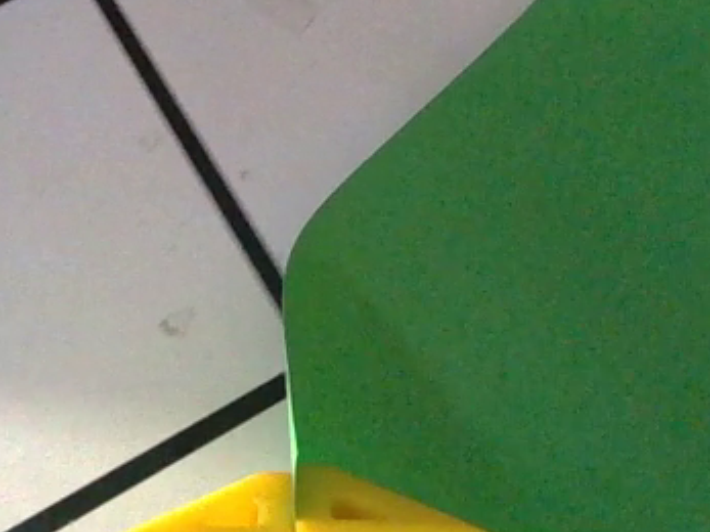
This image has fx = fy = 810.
**Question:** What's the camera's distance to the surface at (447, 125)? Give it in centimeters.
**Answer:** Approximately 14.6 cm.

**Question:** Depth estimate for the surface at (138, 136), please. Give it in centimeters.
**Answer:** Approximately 14.6 cm.

**Question:** what depth is the paper at (643, 209) at
Give it in centimeters.
**Answer:** Approximately 14.0 cm.

**Question:** please estimate depth for the surface at (690, 234)
Give it in centimeters.
**Answer:** Approximately 13.9 cm.

**Question:** Quick check: how far is the surface at (138, 136) from the paper at (643, 209)? Give it in centimeters.
**Answer:** Approximately 9.0 cm.

**Question:** Determine whether the surface at (700, 344) is positioned at a distance of less than 9.8 cm from the camera. Write 1 for yes and 0 for no.
**Answer:** 0

**Question:** Where along the depth axis is the surface at (426, 361), counting from the camera? Give it in centimeters.
**Answer:** Approximately 13.1 cm.

